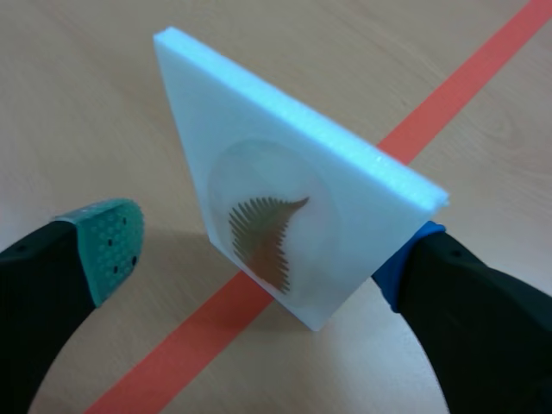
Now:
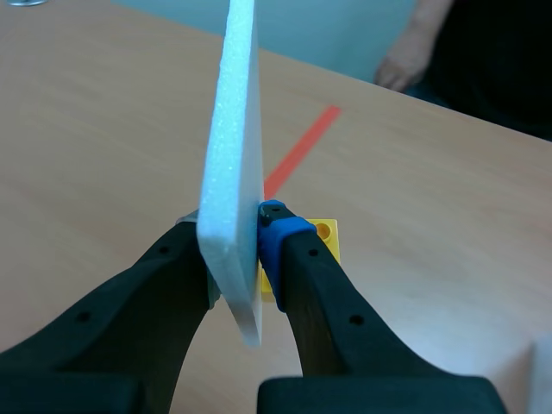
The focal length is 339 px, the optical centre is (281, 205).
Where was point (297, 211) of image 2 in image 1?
[487, 156]
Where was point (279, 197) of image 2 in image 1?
[459, 123]
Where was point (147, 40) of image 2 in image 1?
out of view
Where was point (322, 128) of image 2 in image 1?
[534, 19]
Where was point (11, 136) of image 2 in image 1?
out of view
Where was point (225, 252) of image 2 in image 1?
moved
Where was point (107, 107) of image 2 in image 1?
out of view
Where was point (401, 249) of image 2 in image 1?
out of view
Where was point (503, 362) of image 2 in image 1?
out of view
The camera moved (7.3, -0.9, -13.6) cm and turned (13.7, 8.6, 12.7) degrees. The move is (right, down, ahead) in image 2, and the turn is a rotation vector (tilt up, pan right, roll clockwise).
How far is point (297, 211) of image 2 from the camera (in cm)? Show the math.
Match in image 1: (487, 156)
Lens distortion: small
With the camera's turn undone = (487, 156) rotated by (-13.7, -8.6, -12.7) degrees = (414, 203)
Shift in x = 414 - 297 = 117 px
Pixels from centre = 414 - 281 = 133 px
Depth = (focal length * move right - pixels from centre * move ahead) / shift = (339 * 7.3 - 133 * (-13.6)) / 117 = (2474.7 - (-1808.8)) / 117 = 4283.5 / 117 = 36.6 cm
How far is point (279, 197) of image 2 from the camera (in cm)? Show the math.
Match in image 1: (459, 123)
Lens distortion: small
With the camera's turn undone = (459, 123) rotated by (-13.7, -8.6, -12.7) degrees = (382, 179)
Shift in x = 382 - 279 = 103 px
Pixels from centre = 382 - 281 = 101 px
Depth = (focal length * move right - pixels from centre * move ahead) / shift = (339 * 7.3 - 101 * (-13.6)) / 103 = (2474.7 - (-1373.6)) / 103 = 3848.3 / 103 = 37.4 cm
